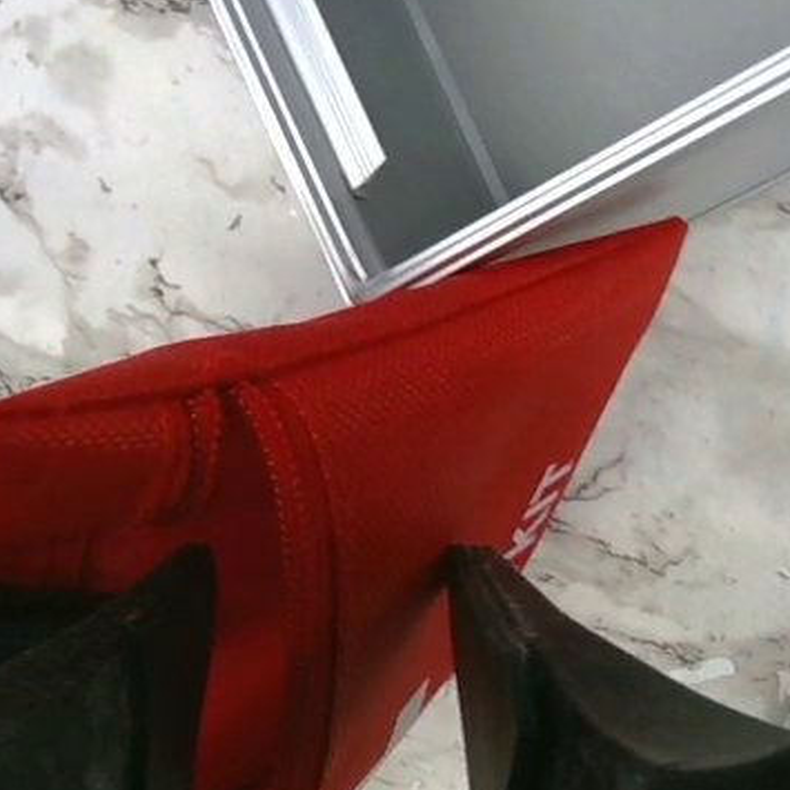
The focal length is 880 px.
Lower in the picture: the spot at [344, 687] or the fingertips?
the spot at [344, 687]
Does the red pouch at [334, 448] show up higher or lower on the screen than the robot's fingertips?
higher
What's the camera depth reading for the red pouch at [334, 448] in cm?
about 11.2 cm
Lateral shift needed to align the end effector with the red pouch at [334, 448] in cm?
0.2 cm right
